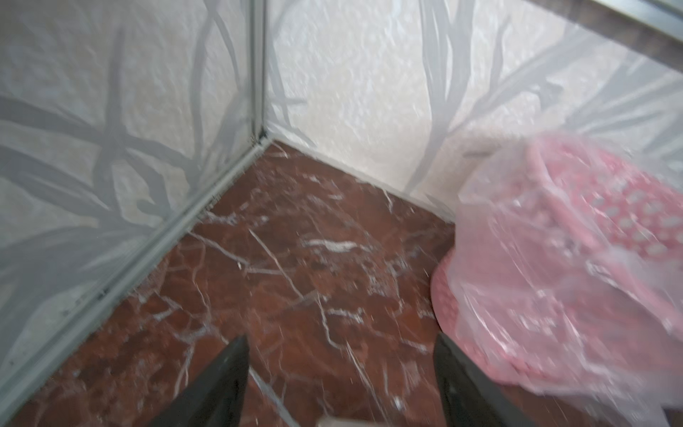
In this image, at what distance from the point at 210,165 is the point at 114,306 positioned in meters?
0.278

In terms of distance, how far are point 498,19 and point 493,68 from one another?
6.1 centimetres

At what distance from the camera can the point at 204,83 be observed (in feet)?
1.294

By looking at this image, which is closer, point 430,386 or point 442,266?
point 430,386

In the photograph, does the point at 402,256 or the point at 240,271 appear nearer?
the point at 240,271

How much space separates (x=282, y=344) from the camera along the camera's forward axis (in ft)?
1.039

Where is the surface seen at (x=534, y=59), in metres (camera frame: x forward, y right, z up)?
(0.366, 0.296, 0.219)

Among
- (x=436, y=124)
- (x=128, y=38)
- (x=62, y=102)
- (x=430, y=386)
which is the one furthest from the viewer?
(x=436, y=124)

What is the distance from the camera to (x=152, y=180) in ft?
1.211

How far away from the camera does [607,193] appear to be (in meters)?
0.340

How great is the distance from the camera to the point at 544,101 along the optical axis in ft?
1.297

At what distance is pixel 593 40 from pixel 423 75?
8.85 inches

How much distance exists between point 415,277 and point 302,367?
23.7 cm

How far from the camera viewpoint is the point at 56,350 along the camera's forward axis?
10.22 inches

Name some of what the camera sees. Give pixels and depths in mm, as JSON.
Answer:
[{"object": "bin", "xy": [576, 259], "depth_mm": 192}]

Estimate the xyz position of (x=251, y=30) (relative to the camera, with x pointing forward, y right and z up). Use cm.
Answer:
(43.9, -16.3, 31.3)

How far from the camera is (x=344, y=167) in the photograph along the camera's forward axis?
0.575 m

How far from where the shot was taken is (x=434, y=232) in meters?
0.515
